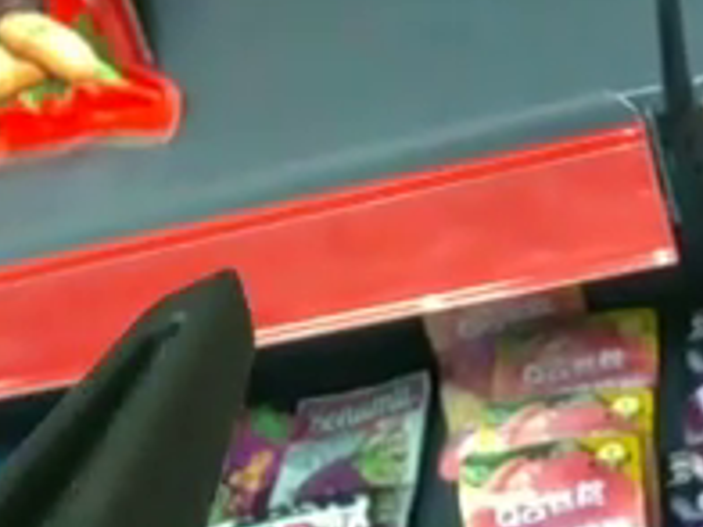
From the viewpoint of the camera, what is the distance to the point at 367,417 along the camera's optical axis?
845 millimetres

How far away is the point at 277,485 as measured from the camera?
0.84 meters

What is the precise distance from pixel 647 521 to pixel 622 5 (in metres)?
0.41

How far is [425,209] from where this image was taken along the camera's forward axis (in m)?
0.33

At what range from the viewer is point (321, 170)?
341 millimetres

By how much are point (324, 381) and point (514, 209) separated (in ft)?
1.96

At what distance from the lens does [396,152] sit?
330 mm

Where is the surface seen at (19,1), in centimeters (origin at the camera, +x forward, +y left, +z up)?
(39.9, 9.8, 7.9)

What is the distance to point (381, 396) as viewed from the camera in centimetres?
85.4

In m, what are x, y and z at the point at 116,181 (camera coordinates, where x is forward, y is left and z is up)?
(0.385, 0.068, 0.024)

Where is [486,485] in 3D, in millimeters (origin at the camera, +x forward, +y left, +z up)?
(717, -83, -137)

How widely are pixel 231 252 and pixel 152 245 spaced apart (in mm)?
26

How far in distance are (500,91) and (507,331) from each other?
19.39 inches

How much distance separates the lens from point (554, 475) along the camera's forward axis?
2.267 feet

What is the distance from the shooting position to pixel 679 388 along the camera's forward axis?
71.5cm

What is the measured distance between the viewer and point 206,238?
0.36m

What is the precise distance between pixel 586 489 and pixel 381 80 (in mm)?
390

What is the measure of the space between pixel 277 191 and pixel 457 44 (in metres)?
0.07
